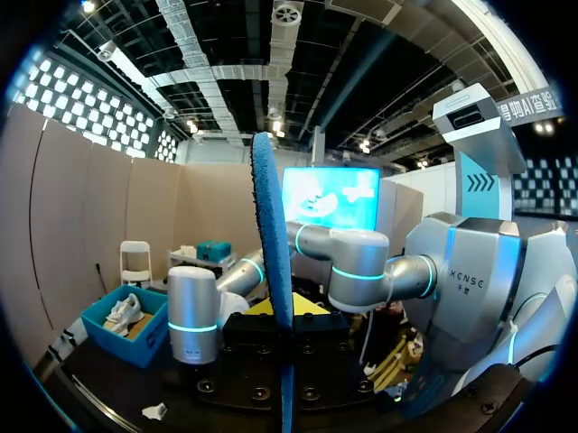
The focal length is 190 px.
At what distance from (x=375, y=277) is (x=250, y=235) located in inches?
86.52

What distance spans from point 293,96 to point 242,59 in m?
2.230

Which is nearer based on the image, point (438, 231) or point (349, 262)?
point (349, 262)

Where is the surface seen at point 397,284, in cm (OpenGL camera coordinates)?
(26.1, -15.1, -38.0)

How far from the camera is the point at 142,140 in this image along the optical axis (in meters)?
4.865

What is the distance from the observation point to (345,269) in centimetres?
37.5

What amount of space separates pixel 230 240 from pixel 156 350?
2.029 m

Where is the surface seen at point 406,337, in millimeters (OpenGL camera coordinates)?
(1443, -1416, -1652)

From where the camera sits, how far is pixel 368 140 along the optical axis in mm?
6188

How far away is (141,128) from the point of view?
4662 millimetres

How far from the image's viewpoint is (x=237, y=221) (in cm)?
246.0

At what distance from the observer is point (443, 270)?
0.365 metres

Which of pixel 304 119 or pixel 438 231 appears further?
pixel 304 119

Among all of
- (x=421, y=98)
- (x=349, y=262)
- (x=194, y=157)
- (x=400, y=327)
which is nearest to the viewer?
(x=349, y=262)

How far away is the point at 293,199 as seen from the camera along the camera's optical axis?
6.838 feet

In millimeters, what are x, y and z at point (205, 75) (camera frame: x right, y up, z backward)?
(-1997, 3548, -3319)

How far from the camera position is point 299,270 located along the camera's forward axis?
87.97 inches

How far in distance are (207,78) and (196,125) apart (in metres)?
3.574

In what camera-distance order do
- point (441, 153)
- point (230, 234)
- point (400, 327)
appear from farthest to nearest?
point (441, 153)
point (230, 234)
point (400, 327)

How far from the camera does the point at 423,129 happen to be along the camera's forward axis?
460.5 cm

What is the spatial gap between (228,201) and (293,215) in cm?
93.6

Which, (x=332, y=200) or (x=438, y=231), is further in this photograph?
(x=332, y=200)

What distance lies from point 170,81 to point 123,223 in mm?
4023
